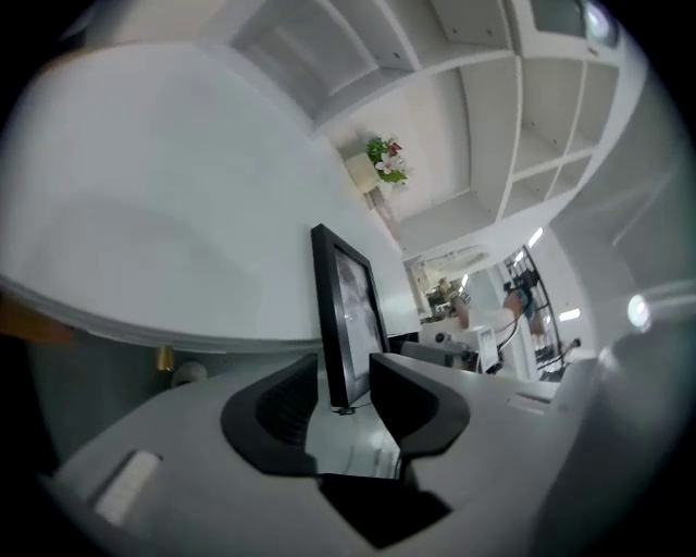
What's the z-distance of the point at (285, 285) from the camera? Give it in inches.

4.4 in

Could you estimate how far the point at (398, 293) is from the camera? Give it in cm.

45.0 cm

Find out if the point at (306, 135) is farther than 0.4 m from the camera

no

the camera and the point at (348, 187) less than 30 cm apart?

no

